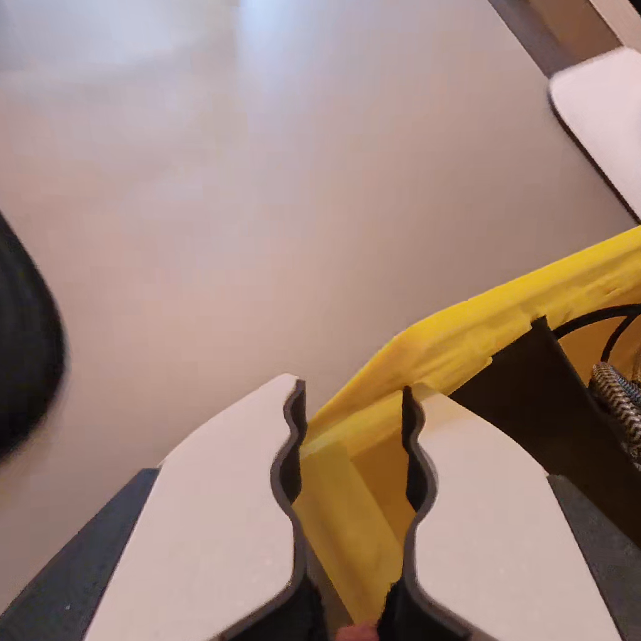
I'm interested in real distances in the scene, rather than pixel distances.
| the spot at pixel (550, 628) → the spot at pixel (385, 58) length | 12.6 inches |
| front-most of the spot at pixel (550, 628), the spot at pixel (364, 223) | The spot at pixel (550, 628) |
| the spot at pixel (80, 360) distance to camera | 7.0 inches |
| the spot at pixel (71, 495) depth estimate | 6.1 inches |
